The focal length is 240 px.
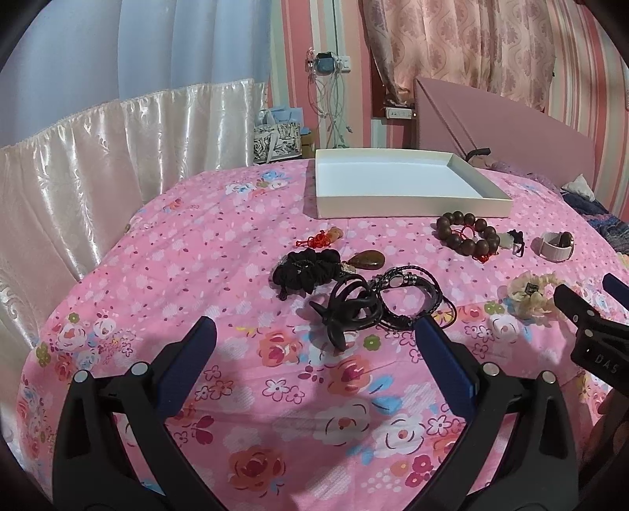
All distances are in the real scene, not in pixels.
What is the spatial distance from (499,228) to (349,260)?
0.844ft

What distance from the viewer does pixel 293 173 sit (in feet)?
1.536

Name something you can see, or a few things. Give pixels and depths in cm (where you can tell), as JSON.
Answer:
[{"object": "white shallow box", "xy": [413, 204], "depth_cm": 31.2}, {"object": "pink flowered bedspread", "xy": [244, 244], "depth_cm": 29.1}, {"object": "red knotted cord", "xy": [322, 238]}, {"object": "brown teardrop pendant", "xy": [368, 260], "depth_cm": 25.0}, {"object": "black scrunchie", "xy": [309, 269], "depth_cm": 22.4}]

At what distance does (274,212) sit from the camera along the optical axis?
1.135 feet

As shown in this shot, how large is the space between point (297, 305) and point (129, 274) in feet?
0.732

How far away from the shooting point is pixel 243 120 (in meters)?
0.687

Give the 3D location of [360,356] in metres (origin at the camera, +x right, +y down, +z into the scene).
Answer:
(0.036, 0.081, 0.171)

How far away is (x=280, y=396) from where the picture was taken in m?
0.148

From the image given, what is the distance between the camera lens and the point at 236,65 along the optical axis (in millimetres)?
578

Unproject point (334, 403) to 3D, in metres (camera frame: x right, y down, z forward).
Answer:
(0.014, 0.104, 0.142)

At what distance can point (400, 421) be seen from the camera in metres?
0.125

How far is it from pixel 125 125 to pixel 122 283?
0.328 metres

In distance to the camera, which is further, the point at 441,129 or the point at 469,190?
the point at 441,129

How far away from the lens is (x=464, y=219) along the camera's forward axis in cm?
30.3

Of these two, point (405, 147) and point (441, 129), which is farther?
point (405, 147)

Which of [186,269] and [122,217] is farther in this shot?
[122,217]

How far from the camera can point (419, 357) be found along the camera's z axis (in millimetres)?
163

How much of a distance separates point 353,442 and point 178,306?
0.199 metres
